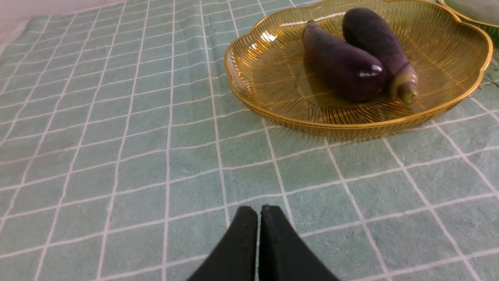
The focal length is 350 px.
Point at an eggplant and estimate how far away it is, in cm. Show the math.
Position in the image: (351, 70)
Edges: (327, 84), (350, 44)
Size in the image = √((350 − 327)² + (84 − 44)²) = 46 px
Physical size ≈ 4.3 cm
Depth = focal length × physical size ÷ size in the image = 350 × 4.3 ÷ 46 = 32.7 cm
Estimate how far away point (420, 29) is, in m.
0.400
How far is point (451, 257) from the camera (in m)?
0.222
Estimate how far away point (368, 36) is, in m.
0.368
